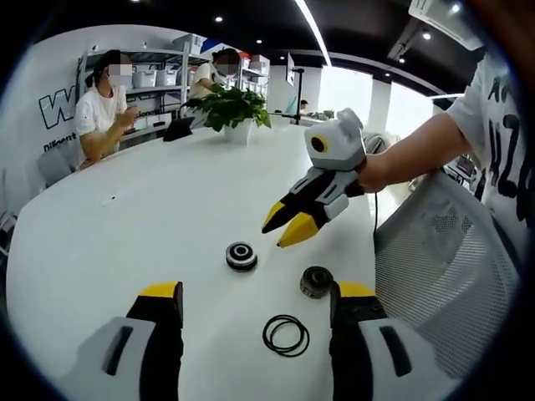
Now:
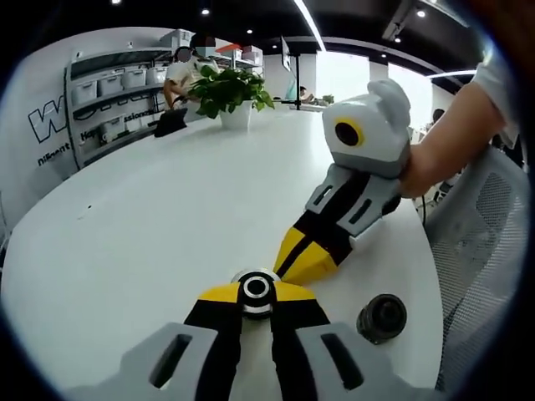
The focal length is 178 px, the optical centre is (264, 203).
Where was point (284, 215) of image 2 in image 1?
[264, 215]
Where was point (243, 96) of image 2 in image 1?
[245, 114]
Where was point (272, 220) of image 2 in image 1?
[255, 217]
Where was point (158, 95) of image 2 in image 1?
[165, 96]
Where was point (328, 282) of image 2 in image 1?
[285, 256]
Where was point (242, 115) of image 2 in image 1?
[242, 131]
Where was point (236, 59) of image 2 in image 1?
[243, 68]
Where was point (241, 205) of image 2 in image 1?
[236, 206]
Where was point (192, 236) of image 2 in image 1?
[202, 223]
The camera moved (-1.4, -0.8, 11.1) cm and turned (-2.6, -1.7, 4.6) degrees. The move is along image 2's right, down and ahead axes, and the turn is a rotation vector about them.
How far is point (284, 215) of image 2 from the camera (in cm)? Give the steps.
In image 1: (264, 215)
Lens distortion: small
Corrected for the turn = (264, 215) rotated by (2.6, 1.7, -4.6) degrees = (270, 207)
Disparity in x = 270 - 284 = -14 px
Pixels from centre = 270 - 264 = 6 px
Depth = (focal length · move right - pixels from centre · move ahead) / disparity = (178 · (-1.4) - 6 · 11.1) / (-14) = (-249.2 - 66.6) / (-14) = -315.8 / (-14) = 22.6 cm
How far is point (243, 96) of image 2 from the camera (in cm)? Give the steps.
In image 1: (245, 114)
Lens distortion: too large to triangulate
Depth ≈ 60.3 cm
